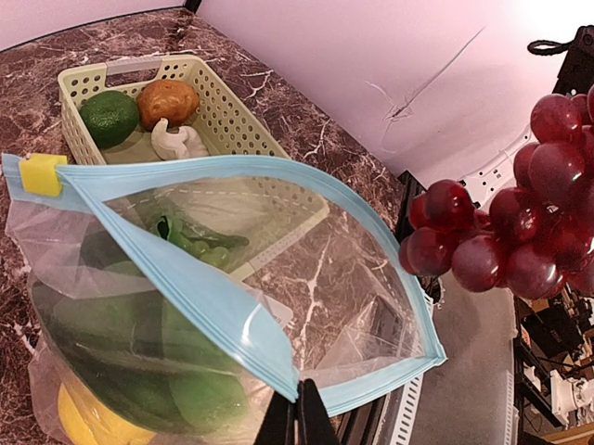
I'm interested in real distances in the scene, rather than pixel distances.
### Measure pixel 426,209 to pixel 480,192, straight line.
I get 17.8 in.

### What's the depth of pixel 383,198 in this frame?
Roughly 24.8 in.

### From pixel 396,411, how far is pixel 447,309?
Roughly 10.5 in.

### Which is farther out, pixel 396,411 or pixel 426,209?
Pixel 396,411.

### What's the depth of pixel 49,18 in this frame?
It's about 14.2 in away.

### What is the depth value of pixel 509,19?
Pixel 509,19 sits about 17.9 in away.

